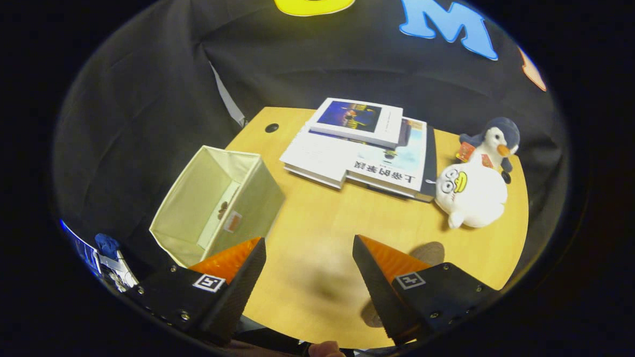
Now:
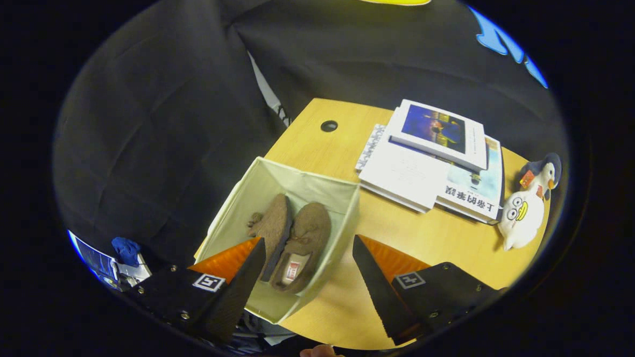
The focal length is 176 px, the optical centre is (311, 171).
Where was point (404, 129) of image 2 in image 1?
[320, 120]
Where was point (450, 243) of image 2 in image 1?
[377, 220]
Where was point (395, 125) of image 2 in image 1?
[314, 118]
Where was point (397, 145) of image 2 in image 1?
[316, 134]
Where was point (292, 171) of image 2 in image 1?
[223, 152]
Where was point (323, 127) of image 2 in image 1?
[267, 129]
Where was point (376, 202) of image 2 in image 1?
[300, 183]
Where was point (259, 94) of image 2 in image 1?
[223, 107]
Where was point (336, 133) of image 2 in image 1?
[276, 132]
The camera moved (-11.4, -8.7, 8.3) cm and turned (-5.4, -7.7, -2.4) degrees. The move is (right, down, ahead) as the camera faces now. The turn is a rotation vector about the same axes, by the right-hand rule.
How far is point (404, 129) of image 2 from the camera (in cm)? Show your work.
Same point in image 1: (320, 120)
Lens distortion: too large to triangulate
Estimated depth ≈ 34.3 cm
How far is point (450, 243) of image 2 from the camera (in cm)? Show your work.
Same point in image 1: (377, 220)
Lens distortion: too large to triangulate
Estimated depth ≈ 26.1 cm
